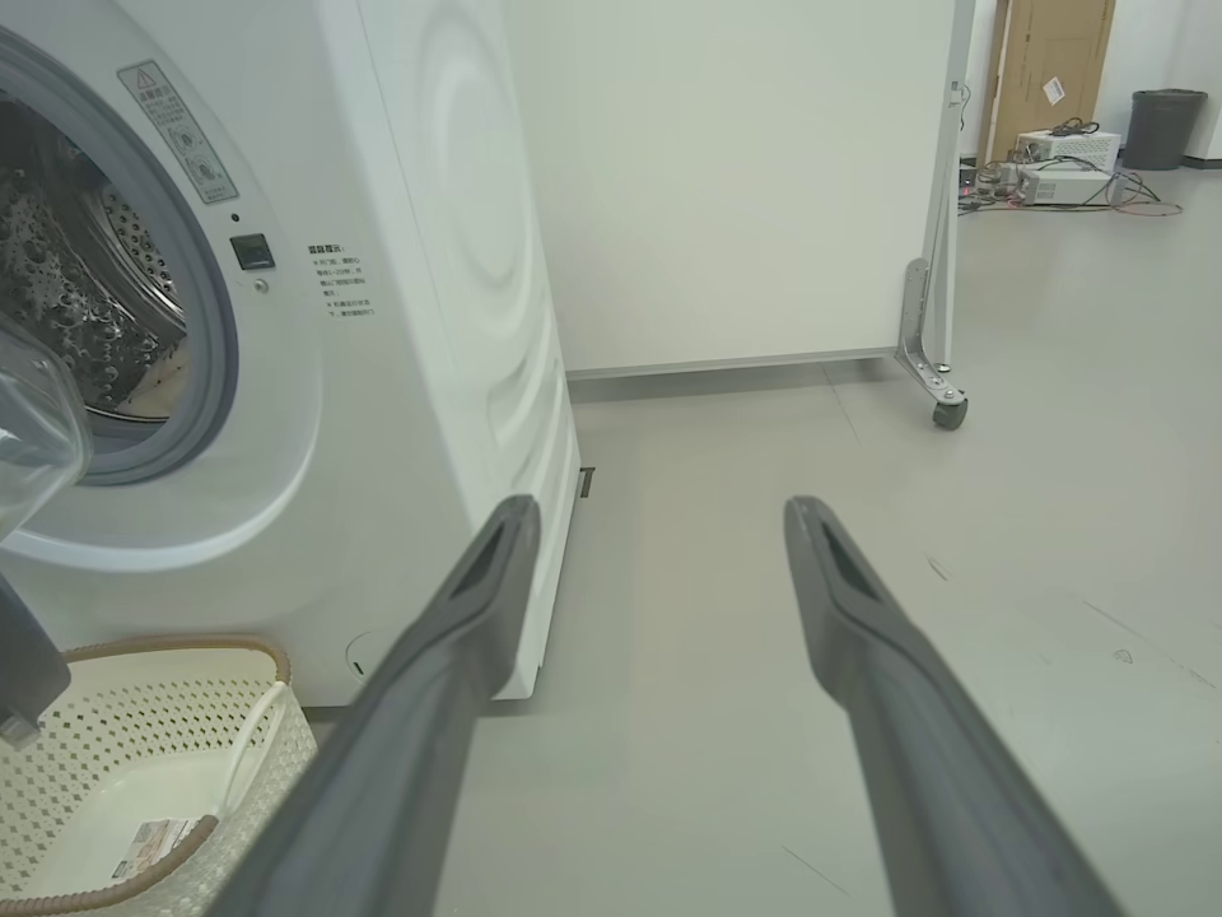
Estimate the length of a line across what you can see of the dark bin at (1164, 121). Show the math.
True span ≈ 28.6 cm
Edge pixels: (1157, 170), (1170, 90)
Span in the image = √((1170 - 1157)² + (170 - 90)²) = 81 px
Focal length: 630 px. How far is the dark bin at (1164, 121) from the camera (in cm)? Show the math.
Depth = focal length · true span / span in the image = 630 · 28.6 / 81 = 222.4 cm
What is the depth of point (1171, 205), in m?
2.103
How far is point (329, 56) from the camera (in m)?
0.321
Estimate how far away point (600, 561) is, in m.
0.846
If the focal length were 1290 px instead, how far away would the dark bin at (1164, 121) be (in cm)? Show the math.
Depth = focal length · true span / span in the image = 1290 · 28.6 / 81 = 455.5 cm
